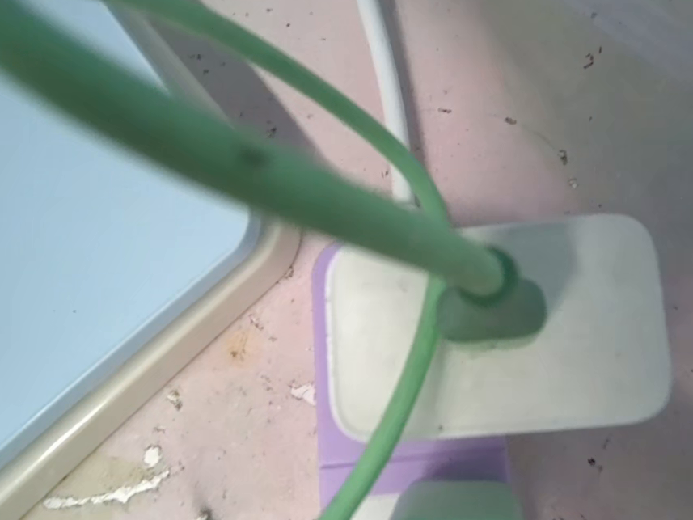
The distance from the camera to the surface at (445, 26) comes out to 7.0 inches.
The surface at (335, 57) sits 7.2 inches from the camera.
Measured point to point, the surface at (445, 26) and the surface at (511, 149) are 1.7 inches apart.
When the surface at (499, 359) and the surface at (511, 149) are compared by camera distance, the farther is the surface at (511, 149).
The camera sees the surface at (590, 304) at a depth of 3.5 inches.
The camera sees the surface at (302, 434) at a depth of 6.4 inches.
